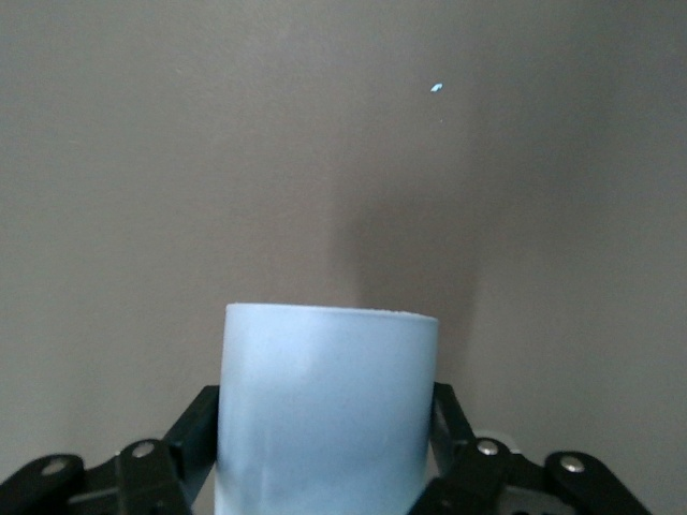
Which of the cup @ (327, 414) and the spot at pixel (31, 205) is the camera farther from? My answer is the spot at pixel (31, 205).
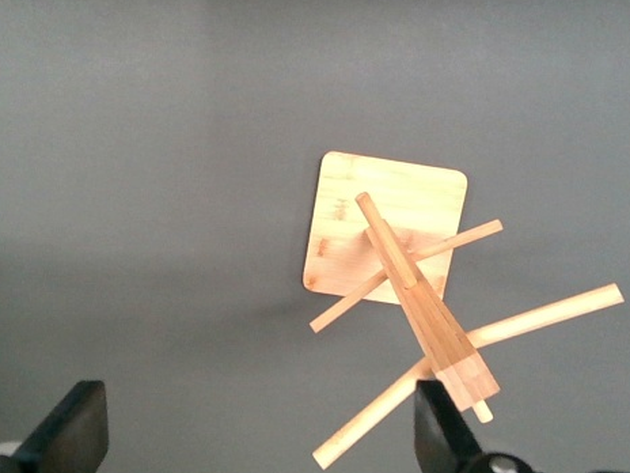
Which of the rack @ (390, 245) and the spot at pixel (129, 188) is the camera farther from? My answer is the spot at pixel (129, 188).
